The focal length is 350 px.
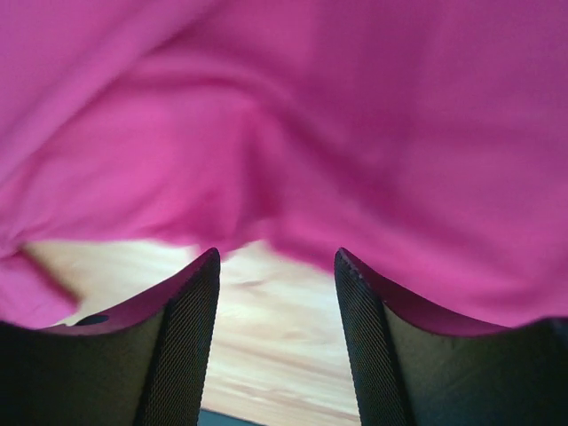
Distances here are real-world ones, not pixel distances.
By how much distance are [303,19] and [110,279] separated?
0.695 feet

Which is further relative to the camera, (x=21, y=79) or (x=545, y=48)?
(x=21, y=79)

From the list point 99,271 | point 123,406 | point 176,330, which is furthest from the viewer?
point 99,271

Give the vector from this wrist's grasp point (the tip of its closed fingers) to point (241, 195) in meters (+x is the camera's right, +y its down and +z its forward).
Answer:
(-0.018, -0.028, 0.027)

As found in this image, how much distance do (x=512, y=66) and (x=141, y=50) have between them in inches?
5.61

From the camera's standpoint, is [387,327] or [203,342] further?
[203,342]

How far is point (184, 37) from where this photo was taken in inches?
5.35

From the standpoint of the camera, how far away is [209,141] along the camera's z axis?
162 mm

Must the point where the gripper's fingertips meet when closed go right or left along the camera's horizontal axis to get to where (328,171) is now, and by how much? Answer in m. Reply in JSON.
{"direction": "right", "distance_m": 0.024}

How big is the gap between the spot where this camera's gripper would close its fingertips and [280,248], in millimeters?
44

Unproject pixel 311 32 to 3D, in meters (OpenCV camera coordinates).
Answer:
(0.012, -0.066, 0.126)

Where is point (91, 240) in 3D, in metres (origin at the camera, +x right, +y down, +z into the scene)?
(-0.122, 0.019, 0.222)

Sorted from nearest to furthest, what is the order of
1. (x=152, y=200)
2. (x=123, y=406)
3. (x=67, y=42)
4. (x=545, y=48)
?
(x=123, y=406)
(x=545, y=48)
(x=67, y=42)
(x=152, y=200)

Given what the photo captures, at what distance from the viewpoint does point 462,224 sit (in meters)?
0.16

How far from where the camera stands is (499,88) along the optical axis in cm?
12.5

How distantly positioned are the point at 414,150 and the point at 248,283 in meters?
0.13

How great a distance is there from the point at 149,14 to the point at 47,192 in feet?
0.43

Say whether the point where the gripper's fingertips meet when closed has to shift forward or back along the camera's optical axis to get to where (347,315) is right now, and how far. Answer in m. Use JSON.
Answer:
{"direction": "back", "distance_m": 0.022}

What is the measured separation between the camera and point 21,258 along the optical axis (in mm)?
251

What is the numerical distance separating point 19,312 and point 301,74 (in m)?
0.32

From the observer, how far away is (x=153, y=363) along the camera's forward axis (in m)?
0.07

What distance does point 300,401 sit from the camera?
0.29 m

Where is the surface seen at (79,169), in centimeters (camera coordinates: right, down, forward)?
(-11.1, -2.3, 18.8)

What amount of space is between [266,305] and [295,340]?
0.04 m

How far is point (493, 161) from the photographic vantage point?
5.54 inches

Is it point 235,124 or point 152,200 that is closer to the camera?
point 235,124

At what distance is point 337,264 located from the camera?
15.2 centimetres
